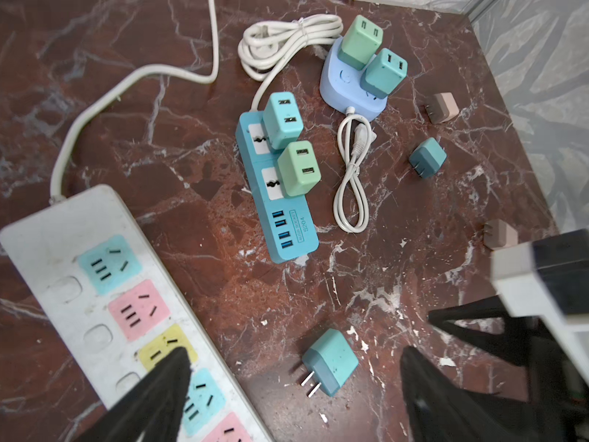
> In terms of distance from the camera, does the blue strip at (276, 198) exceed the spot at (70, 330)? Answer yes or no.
yes
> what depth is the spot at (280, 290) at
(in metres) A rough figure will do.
0.28 m from the camera.
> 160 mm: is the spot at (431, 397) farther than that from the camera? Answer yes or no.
no
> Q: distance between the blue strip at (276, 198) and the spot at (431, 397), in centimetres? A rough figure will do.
About 21 cm.
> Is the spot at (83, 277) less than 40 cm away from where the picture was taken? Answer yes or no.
yes
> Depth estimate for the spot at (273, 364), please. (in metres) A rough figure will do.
Estimated at 0.26 m.
